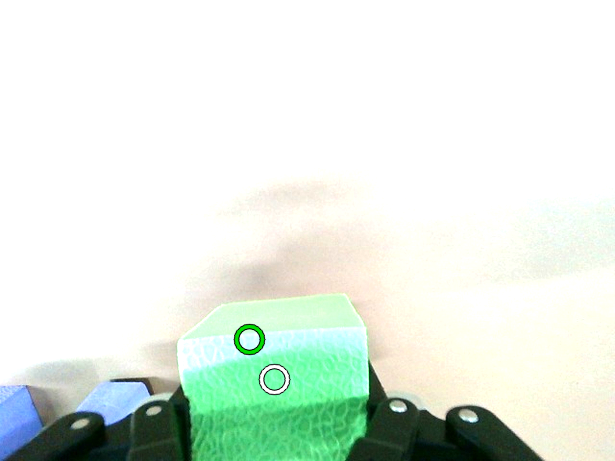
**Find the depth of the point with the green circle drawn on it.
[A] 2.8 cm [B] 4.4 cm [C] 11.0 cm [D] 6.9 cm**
C

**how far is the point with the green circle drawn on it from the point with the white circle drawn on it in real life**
1.4 cm

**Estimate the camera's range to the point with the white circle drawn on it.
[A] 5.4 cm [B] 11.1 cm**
B

